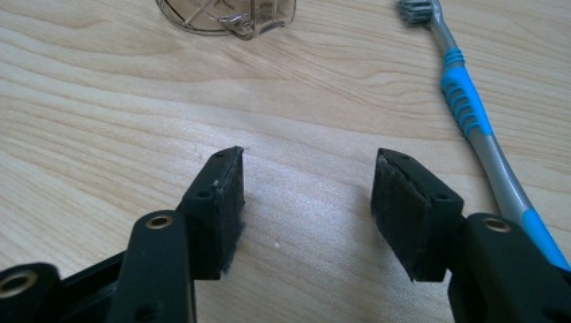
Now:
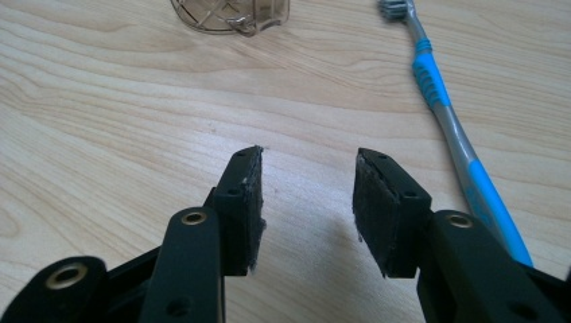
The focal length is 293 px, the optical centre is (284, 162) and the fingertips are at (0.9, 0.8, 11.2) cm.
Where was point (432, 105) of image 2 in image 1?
[468, 132]
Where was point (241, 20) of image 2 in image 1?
[236, 20]
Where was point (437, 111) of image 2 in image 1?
[474, 139]
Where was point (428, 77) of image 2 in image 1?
[464, 97]
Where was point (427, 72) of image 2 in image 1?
[462, 90]
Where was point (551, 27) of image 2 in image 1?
out of view
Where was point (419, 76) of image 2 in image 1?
[450, 94]
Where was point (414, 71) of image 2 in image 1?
[443, 88]
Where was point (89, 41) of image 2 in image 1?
[53, 38]
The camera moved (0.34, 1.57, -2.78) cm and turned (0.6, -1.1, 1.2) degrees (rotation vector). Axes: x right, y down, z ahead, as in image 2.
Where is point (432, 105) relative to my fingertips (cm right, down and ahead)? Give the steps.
Same point in image 1: (468, 132)
Lens distortion: small
Corrected for the turn = (468, 132) rotated by (-0.6, 1.1, -1.2) degrees = (475, 131)
Parallax in x = 475 - 432 = 43 px
Pixels from centre = 475 - 284 = 191 px
Depth = (focal length · move right - pixels from centre · move ahead) / parallax = (293 · 0.34 - 191 · (-2.78)) / 43 = (99.62 - (-530.98)) / 43 = 630.6 / 43 = 14.7 cm
Right of the camera = (x - centre x) · depth / focal length = (432 - 284) · 14.7 / 293 = 7.4 cm
Down from the camera = (y - centre y) · depth / focal length = (105 - 162) · 14.7 / 293 = -2.9 cm
From the fingertips = (right, down, depth) - fingertips = (7.4, -2.9, 14.7) - (0.9, 0.8, 11.2) = (6.5, -3.7, 3.5) cm
Is that point where the fingertips would close? no
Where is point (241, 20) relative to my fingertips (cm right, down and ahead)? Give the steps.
Same point in image 1: (236, 20)
Lens distortion: small
Corrected for the turn = (236, 20) rotated by (-0.6, 1.1, -1.2) degrees = (239, 25)
Parallax in y = 25 - 20 = 5 px, too small to triangulate
Depth ≈ 17.9 cm
Right of the camera = (x - centre x) · depth / focal length = (241 - 284) · 17.9 / 293 = -2.6 cm
Down from the camera = (y - centre y) · depth / focal length = (20 - 162) · 17.9 / 293 = -8.7 cm
From the fingertips = (right, down, depth) - fingertips = (-2.6, -8.7, 17.9) - (0.9, 0.8, 11.2) = (-3.5, -9.5, 6.7) cm
Is that point where the fingertips would close? no
